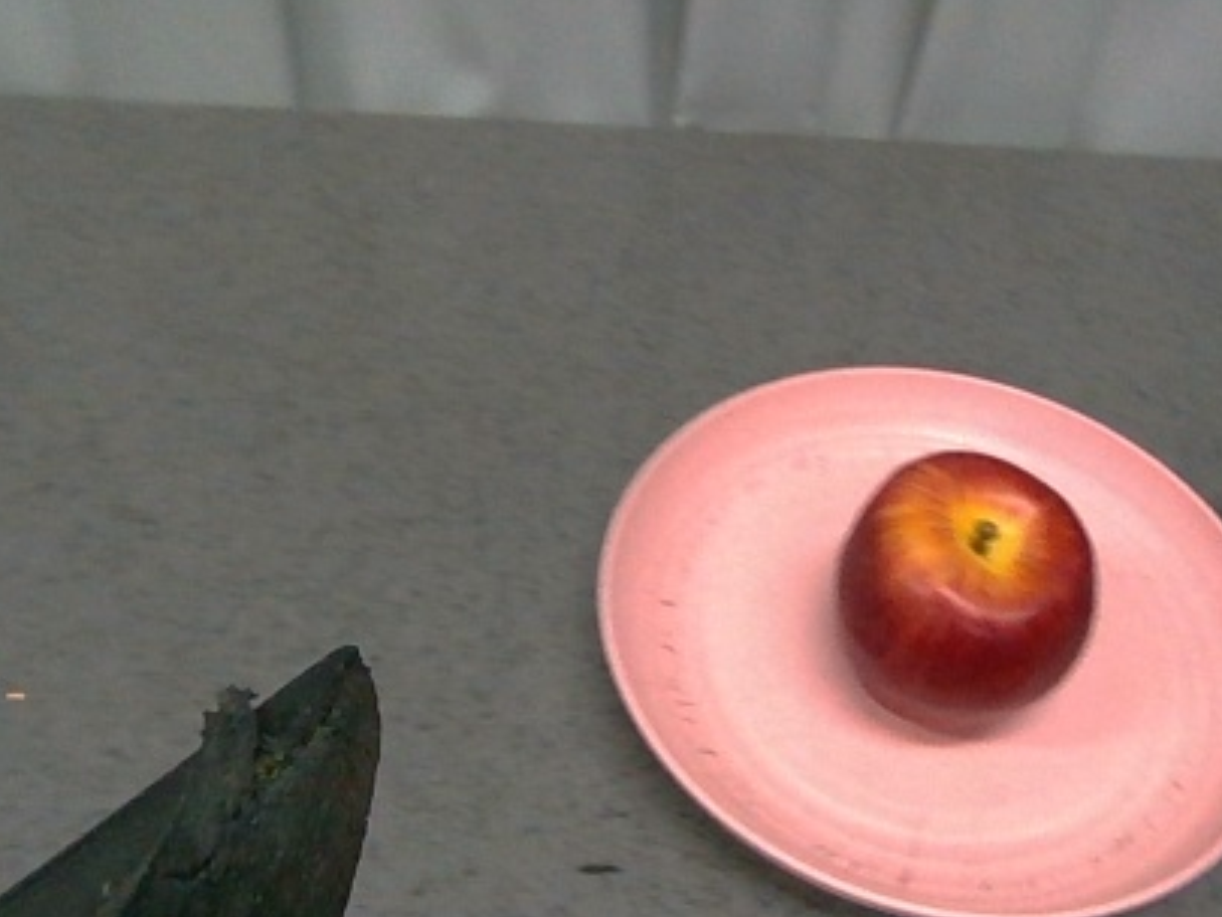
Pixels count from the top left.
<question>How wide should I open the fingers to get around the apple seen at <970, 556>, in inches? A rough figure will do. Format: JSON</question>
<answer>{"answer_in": 3}</answer>
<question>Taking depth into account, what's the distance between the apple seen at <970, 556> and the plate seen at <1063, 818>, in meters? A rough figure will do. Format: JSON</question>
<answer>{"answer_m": 0.09}</answer>
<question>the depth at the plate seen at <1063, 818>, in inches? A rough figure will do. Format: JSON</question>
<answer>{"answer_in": 14}</answer>
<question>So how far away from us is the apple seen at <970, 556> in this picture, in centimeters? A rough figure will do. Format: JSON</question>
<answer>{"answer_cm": 34}</answer>
